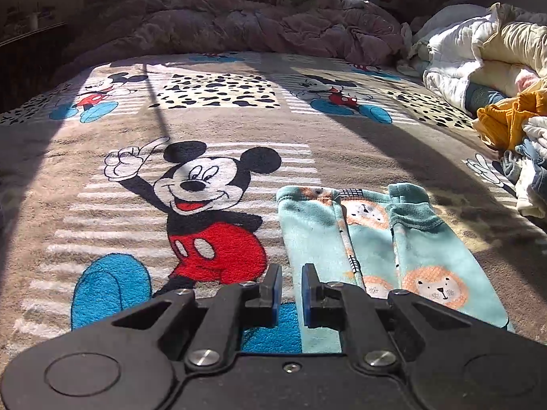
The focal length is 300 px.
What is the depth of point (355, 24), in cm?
120.4
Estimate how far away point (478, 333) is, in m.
0.062
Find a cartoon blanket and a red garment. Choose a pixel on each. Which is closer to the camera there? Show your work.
Cartoon blanket: at (141, 176), depth ≈ 33.4 cm
Red garment: at (239, 258), depth ≈ 25.1 cm
Comparison: 25.1 < 33.4
Answer: red garment
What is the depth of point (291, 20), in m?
1.205
